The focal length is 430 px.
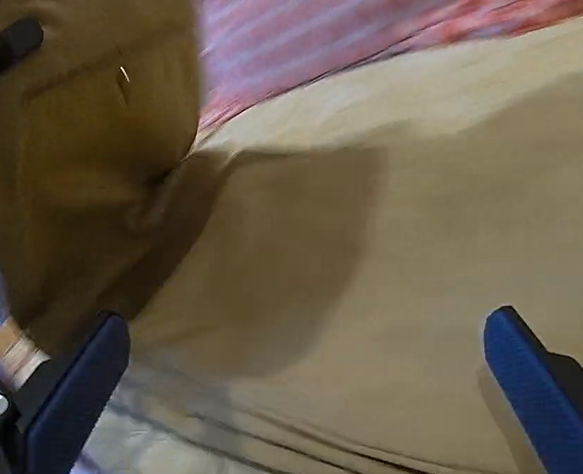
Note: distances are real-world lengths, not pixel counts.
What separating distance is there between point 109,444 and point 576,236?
274 millimetres

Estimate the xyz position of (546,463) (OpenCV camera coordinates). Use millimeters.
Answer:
(53, 50, 71)

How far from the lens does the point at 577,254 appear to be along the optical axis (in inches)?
5.92

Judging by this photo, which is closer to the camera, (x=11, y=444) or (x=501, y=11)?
(x=11, y=444)

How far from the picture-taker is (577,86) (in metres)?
0.22

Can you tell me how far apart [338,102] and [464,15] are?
6.22 inches

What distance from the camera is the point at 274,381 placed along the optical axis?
198 mm

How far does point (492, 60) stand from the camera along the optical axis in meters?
0.31

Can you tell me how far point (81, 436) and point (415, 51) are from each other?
44.6 centimetres

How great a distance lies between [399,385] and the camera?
6.37 inches

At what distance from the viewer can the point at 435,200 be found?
22.8 cm

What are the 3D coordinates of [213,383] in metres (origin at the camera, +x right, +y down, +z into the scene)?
(-0.041, 0.078, 0.217)

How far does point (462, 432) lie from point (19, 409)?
0.13 m

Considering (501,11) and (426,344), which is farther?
(501,11)

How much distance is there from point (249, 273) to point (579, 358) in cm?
19.9

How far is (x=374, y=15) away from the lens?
1.376 feet

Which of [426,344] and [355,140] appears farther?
[355,140]

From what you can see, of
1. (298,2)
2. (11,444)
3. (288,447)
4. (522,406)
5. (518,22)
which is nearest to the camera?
(11,444)

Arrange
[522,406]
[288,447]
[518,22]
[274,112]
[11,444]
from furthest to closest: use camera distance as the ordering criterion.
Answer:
[274,112]
[518,22]
[288,447]
[522,406]
[11,444]

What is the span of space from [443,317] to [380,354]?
31 millimetres

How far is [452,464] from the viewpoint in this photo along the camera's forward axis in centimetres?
12.5

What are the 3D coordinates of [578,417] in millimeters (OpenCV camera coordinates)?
(53, 36, 63)

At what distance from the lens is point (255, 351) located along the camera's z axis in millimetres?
220
